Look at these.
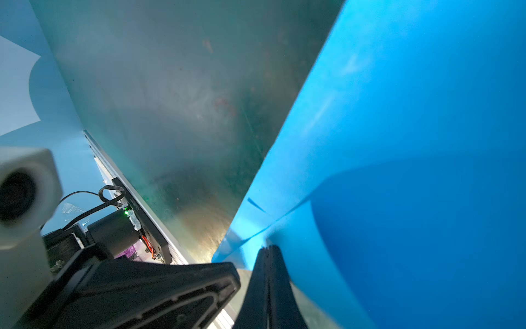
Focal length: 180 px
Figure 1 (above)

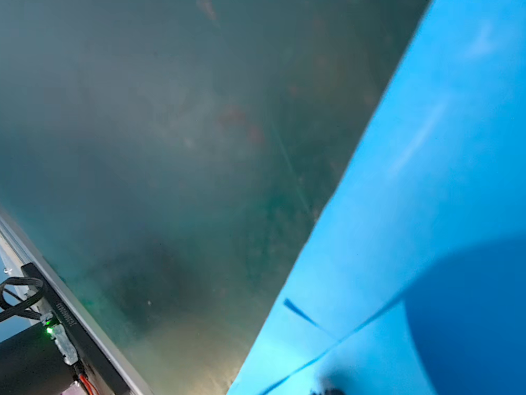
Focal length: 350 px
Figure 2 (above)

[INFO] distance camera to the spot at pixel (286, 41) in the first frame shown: 5 cm.
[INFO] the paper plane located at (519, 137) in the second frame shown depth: 4 cm.
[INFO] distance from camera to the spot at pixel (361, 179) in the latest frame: 6 cm.
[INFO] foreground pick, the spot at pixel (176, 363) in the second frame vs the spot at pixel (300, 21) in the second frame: The spot at pixel (300, 21) in the second frame.
